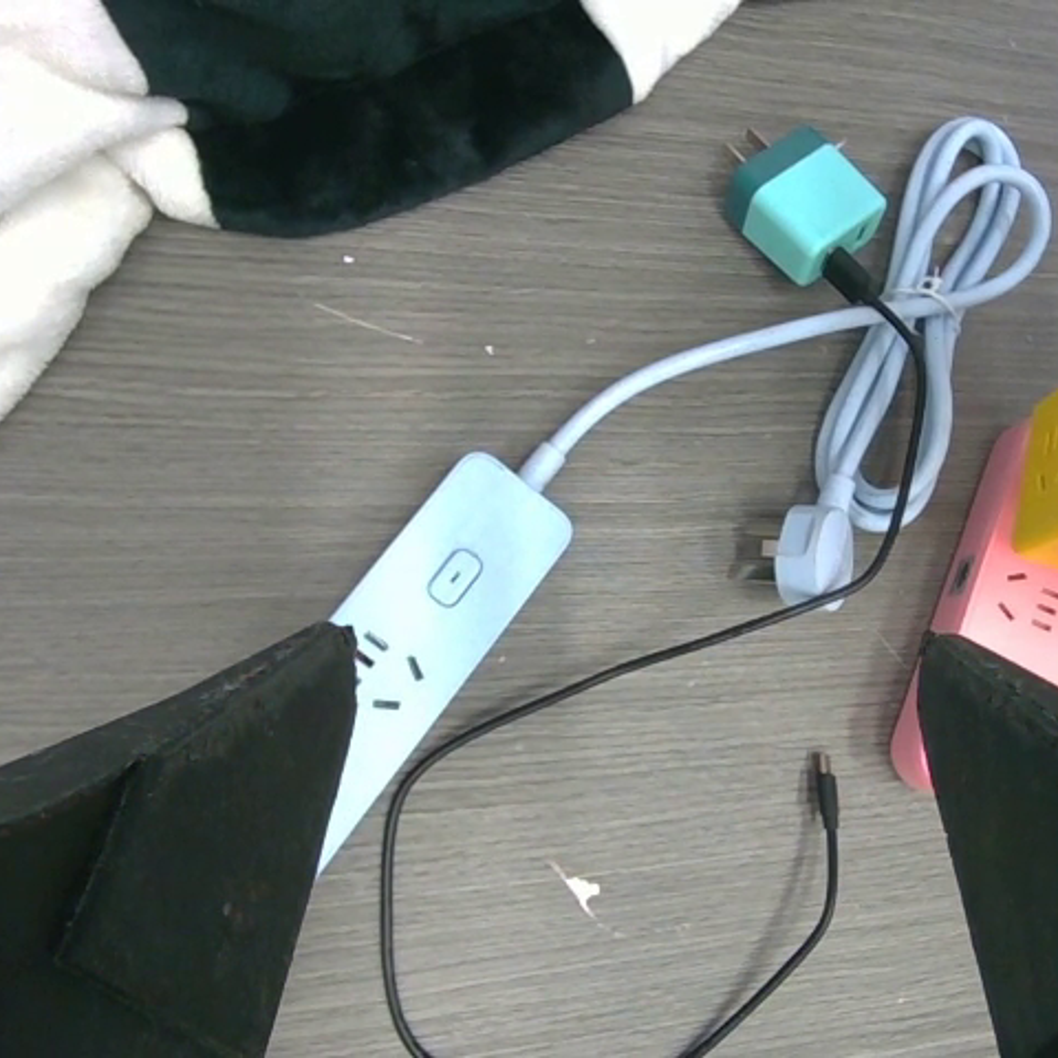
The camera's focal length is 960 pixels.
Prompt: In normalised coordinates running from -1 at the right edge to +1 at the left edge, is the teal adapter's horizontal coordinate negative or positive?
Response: negative

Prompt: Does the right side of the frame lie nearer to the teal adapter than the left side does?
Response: yes

